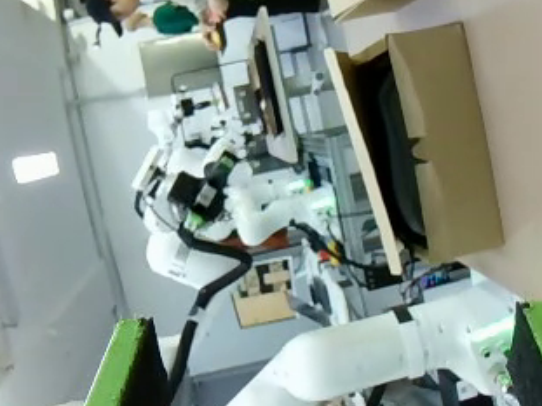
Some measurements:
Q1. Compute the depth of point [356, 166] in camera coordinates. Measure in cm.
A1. 261.3 centimetres.

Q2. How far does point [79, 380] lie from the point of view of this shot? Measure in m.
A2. 4.196 metres.

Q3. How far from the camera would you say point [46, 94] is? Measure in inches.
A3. 194.3 inches.

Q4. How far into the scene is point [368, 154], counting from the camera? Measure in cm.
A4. 81.7 centimetres.

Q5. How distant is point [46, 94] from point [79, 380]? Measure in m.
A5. 2.302 metres.

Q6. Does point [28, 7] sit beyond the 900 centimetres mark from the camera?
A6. No.

